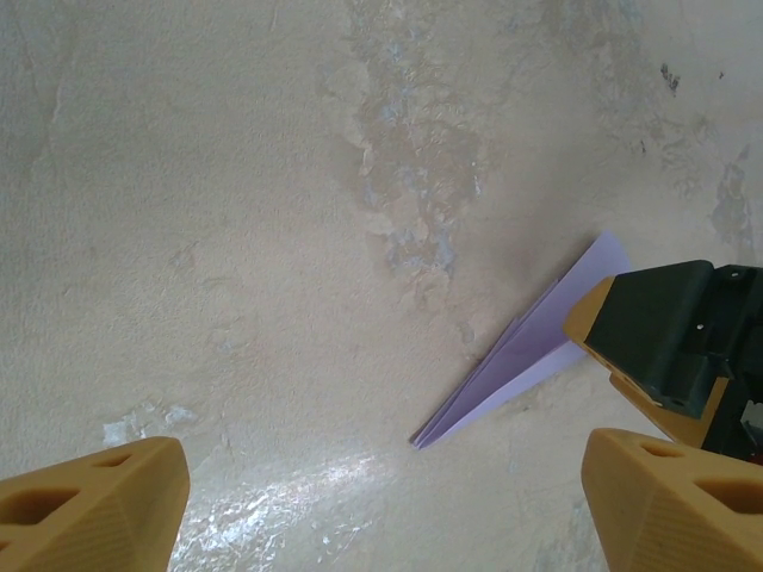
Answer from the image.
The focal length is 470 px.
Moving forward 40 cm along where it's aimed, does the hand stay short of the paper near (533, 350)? no
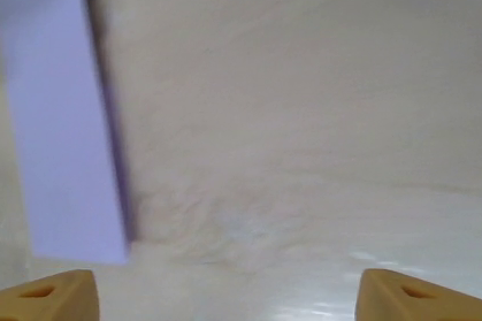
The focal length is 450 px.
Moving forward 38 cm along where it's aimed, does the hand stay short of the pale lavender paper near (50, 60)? no
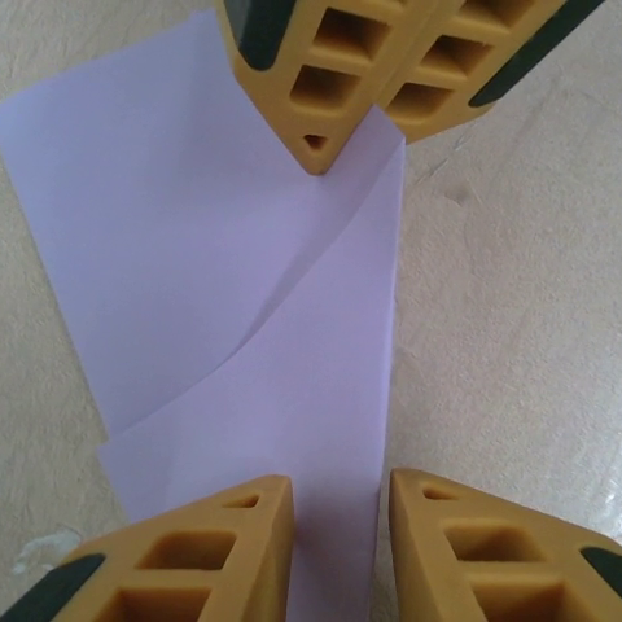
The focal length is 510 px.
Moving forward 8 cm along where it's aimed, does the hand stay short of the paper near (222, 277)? no
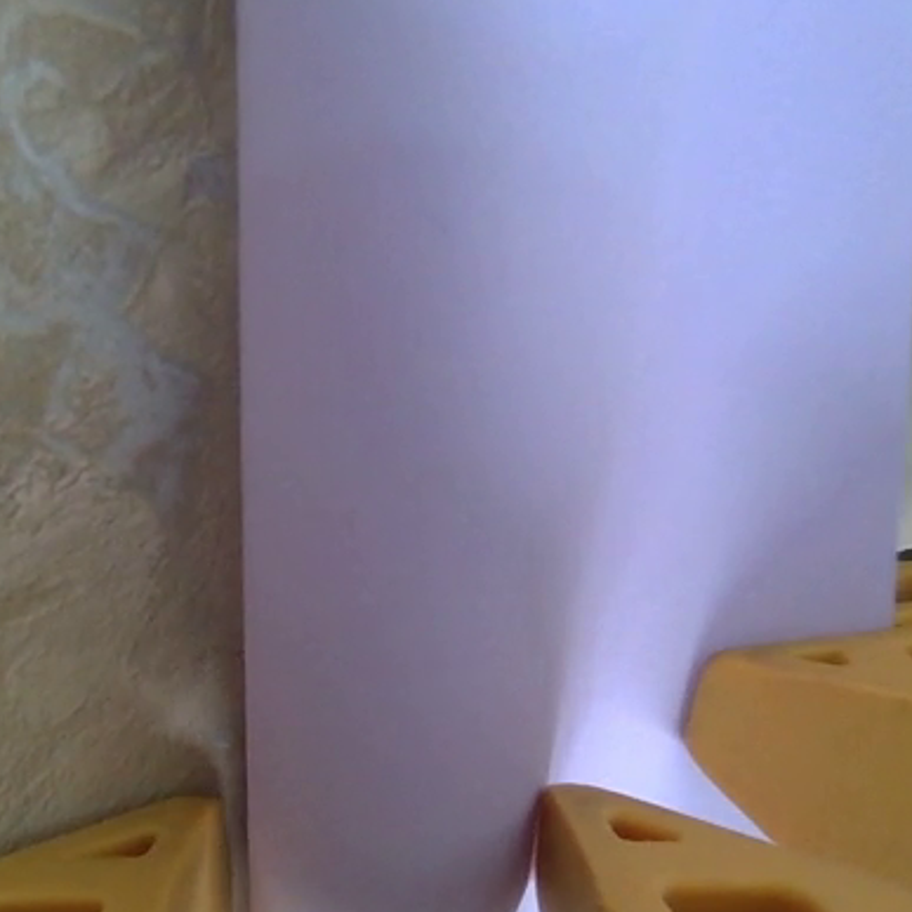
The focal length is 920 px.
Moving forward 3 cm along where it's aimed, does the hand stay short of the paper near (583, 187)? no
